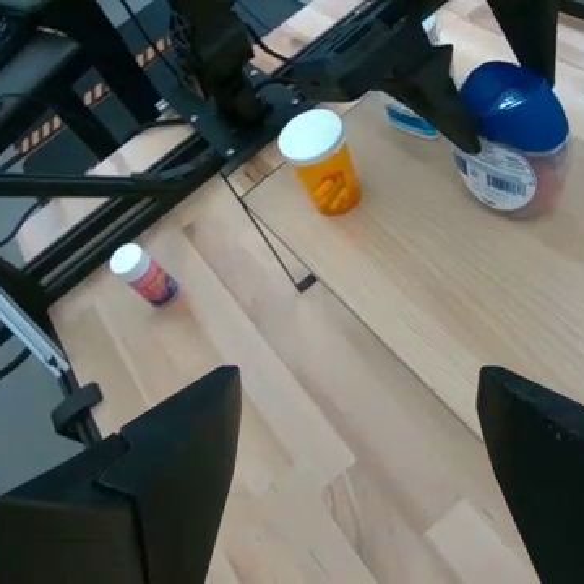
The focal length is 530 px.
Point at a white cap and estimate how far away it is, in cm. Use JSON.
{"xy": [310, 138], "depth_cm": 34.7}
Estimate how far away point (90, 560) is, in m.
0.048
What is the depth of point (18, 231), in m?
0.758
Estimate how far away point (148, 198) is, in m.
0.680
